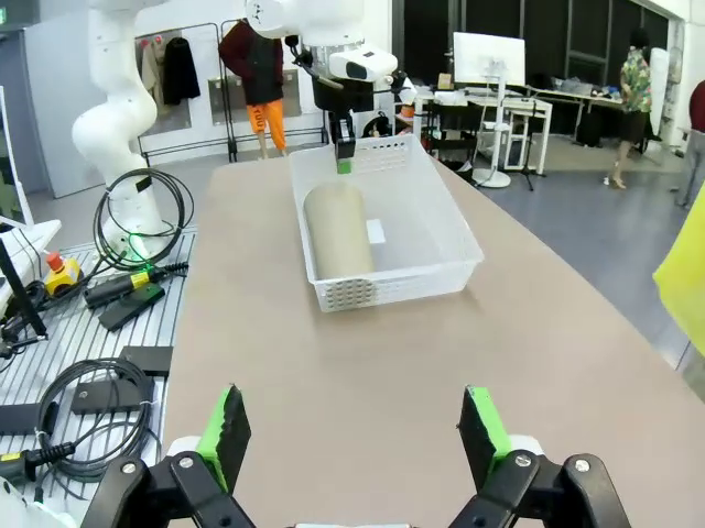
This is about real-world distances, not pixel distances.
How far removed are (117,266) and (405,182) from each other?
0.64 m

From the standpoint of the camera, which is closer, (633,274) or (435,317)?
(435,317)

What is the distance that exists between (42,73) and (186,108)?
1752mm

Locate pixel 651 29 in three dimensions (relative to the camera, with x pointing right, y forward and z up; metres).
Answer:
(4.371, 3.806, 3.646)

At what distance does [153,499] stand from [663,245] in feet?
10.75

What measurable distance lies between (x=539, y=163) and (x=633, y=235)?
121.6 centimetres

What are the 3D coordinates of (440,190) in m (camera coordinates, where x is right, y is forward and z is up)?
(0.129, 0.574, 0.129)

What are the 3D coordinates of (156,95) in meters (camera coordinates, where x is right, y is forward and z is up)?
(-1.866, 3.221, 1.740)

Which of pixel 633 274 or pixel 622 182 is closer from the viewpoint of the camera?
pixel 633 274

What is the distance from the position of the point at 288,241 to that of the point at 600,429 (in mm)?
535

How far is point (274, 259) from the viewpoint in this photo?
620mm

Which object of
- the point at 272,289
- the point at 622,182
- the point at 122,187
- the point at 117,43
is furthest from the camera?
the point at 622,182

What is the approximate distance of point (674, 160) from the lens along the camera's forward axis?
4365mm

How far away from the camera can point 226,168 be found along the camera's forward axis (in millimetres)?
1001

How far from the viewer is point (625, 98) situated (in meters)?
2.75

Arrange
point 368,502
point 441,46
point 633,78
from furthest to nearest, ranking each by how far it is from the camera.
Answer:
point 441,46 → point 633,78 → point 368,502

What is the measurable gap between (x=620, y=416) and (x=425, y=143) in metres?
2.92

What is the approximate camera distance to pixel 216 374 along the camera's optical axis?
42.0 cm

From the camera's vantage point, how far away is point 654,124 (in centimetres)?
430.8

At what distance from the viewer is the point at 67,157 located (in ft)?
11.32

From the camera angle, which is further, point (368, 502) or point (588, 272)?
point (588, 272)

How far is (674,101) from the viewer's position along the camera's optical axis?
4.17 metres

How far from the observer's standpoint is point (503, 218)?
0.72 meters
